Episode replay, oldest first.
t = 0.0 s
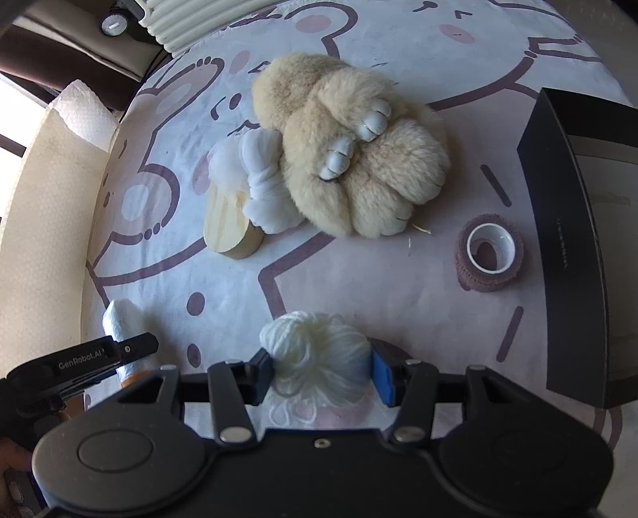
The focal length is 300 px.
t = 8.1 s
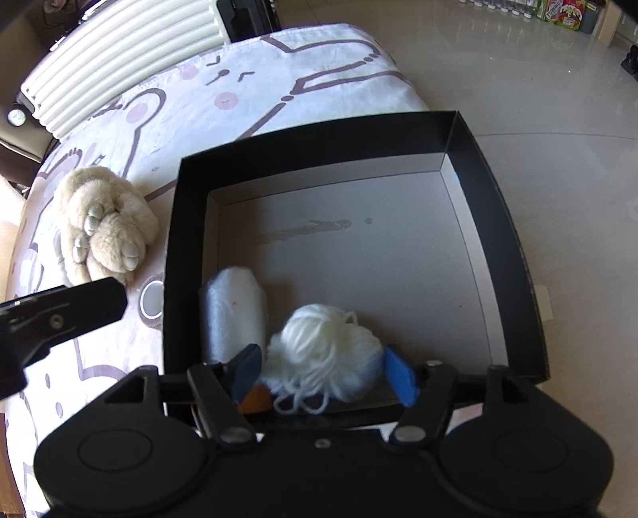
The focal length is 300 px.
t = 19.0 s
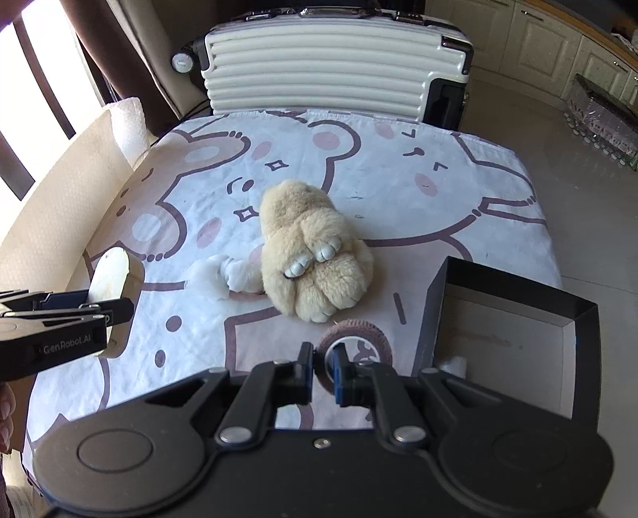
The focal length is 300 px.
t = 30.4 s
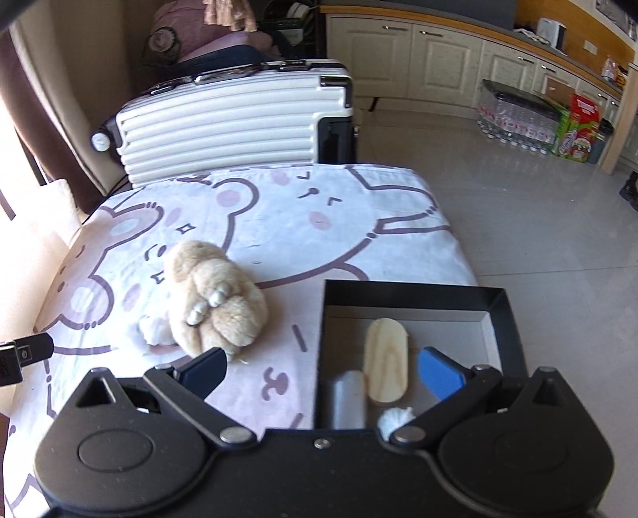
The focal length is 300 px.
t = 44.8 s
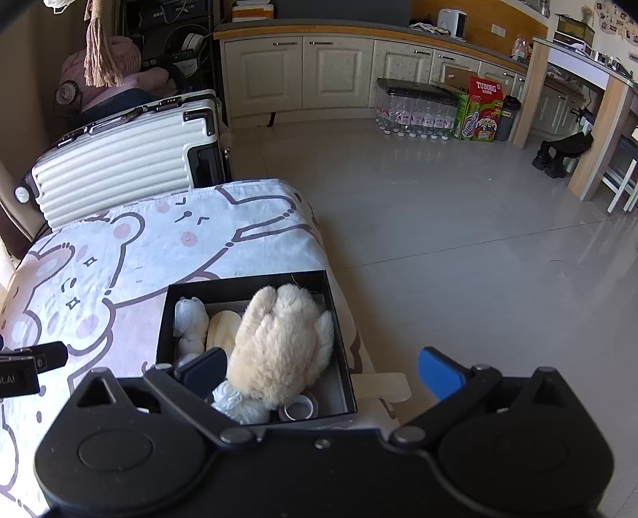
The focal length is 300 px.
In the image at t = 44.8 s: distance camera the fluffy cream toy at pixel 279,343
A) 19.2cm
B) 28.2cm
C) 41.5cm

B)

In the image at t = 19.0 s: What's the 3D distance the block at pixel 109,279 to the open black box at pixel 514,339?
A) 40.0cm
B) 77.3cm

A)

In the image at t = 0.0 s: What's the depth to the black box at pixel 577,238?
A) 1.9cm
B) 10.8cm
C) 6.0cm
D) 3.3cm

B)

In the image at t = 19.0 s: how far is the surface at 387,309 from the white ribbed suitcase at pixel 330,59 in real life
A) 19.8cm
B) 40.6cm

B)

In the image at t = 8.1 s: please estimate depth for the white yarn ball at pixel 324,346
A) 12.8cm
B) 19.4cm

A)

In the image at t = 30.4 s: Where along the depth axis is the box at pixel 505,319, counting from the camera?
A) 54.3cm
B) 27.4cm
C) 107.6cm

B)

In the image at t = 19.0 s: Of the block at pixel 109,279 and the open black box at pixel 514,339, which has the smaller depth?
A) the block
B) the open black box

A)

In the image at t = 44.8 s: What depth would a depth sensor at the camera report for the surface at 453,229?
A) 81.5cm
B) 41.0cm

A)

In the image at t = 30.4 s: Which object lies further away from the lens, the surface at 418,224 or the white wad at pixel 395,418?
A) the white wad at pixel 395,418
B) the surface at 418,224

B)

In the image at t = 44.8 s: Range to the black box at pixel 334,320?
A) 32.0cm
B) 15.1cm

A)

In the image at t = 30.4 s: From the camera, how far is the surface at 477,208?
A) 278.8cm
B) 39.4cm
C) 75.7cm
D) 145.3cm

C)

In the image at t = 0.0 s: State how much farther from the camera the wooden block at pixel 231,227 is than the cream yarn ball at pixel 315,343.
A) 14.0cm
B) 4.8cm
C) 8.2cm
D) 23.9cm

C)

